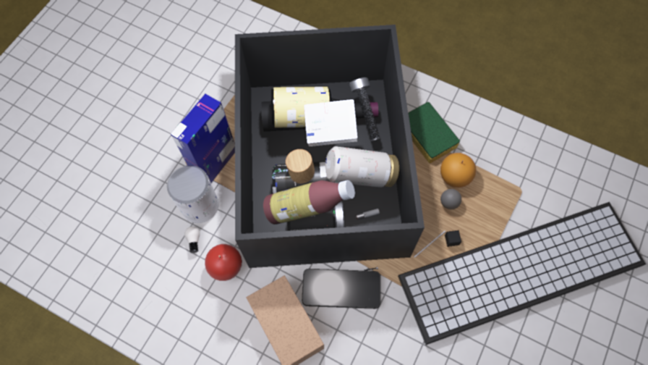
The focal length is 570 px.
- pixel (474, 275) camera depth: 40 inches.
- the block at (453, 238) z-depth: 41 inches.
- depth reading for pixel (280, 82): 47 inches.
- the sponge at (431, 132) camera distance: 44 inches.
- which farther pixel (264, 194) vs the box at (285, 322): Pixel (264, 194).
